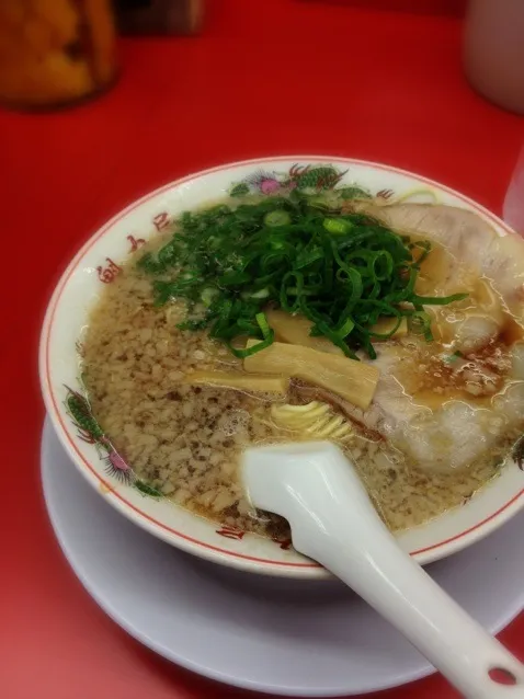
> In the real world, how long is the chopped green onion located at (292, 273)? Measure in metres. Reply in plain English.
close to 0.120 metres
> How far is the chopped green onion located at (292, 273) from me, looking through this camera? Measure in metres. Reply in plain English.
Looks like 0.386 metres.
